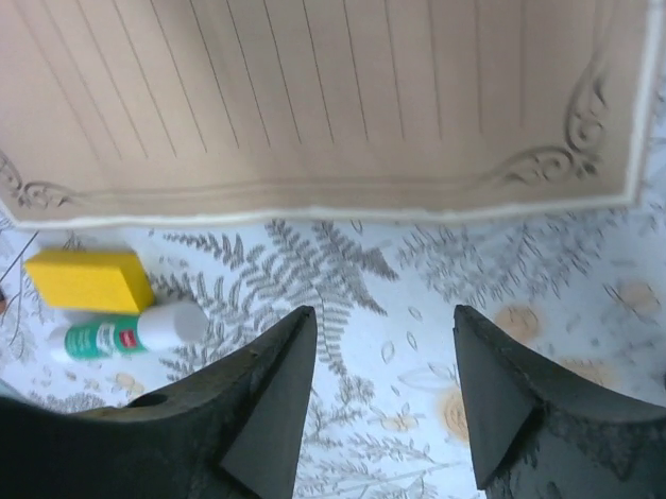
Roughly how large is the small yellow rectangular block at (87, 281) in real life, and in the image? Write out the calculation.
Physical size ≈ 5.2 cm
Endpoints: (32, 279), (149, 284)
Size in pixels = √((149 - 32)² + (284 - 279)²) = 117 px
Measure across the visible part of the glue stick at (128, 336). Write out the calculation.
Physical size ≈ 1.7 cm
Endpoints: (124, 315), (132, 353)
Size in pixels = √((132 - 124)² + (353 - 315)²) = 39 px
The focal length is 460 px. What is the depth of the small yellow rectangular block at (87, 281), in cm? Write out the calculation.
Distance = focal length · physical size / size in pixels = 460 · 5.2 / 117 = 20.4 cm
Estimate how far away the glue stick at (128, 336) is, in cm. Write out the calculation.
Distance = focal length · physical size / size in pixels = 460 · 1.7 / 39 = 20.1 cm
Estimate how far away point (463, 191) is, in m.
0.155
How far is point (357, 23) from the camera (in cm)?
13.2
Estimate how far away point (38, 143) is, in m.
0.176
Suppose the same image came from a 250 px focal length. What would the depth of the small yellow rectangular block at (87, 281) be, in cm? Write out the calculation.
Distance = focal length · physical size / size in pixels = 250 · 5.2 / 117 = 11.1 cm
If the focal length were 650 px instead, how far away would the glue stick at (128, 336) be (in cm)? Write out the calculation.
Distance = focal length · physical size / size in pixels = 650 · 1.7 / 39 = 28.3 cm
